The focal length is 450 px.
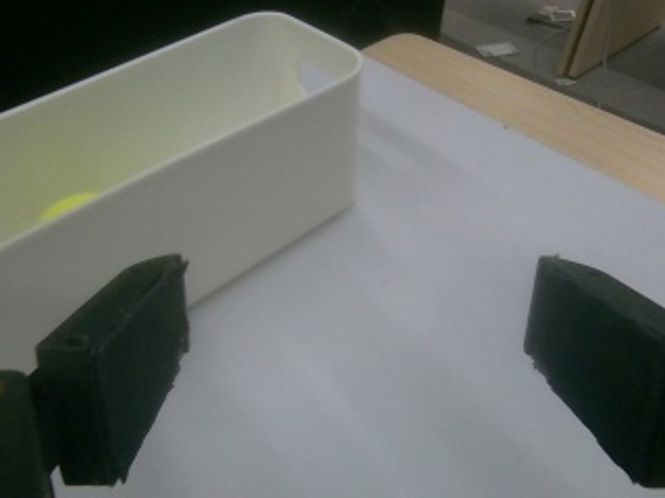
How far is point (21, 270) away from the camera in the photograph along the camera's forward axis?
16.4 centimetres

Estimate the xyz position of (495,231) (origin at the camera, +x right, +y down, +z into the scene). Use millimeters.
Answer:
(96, -10, 271)

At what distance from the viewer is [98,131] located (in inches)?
9.53

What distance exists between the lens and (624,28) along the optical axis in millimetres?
1602

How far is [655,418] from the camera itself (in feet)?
0.23

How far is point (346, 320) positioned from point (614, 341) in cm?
16.8

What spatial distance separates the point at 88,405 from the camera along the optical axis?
0.200 ft

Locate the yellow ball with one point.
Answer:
[67,206]

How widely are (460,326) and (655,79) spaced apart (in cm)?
179.1

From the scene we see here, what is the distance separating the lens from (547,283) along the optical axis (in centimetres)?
9.2

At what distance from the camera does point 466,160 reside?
31.4 centimetres

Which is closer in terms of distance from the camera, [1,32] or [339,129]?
[339,129]

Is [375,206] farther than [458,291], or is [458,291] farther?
[375,206]

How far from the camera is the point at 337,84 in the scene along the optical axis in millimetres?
210

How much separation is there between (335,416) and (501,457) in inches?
2.84

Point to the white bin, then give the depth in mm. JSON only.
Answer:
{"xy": [221, 218], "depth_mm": 216}

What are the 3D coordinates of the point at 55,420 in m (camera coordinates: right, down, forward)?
(-0.039, 0.024, 0.062)

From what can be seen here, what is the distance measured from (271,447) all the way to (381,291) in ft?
0.32

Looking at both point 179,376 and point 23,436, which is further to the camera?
point 179,376
